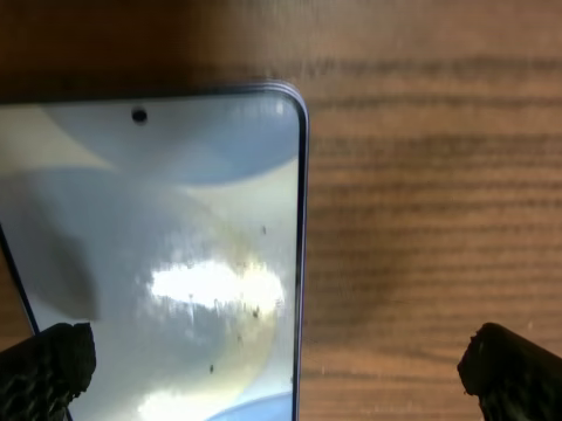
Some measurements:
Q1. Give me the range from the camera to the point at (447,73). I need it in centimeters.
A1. 10.1

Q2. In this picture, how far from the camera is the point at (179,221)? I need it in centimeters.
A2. 9.9

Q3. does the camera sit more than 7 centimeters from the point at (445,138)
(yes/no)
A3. Yes

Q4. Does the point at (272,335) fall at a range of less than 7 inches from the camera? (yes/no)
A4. Yes

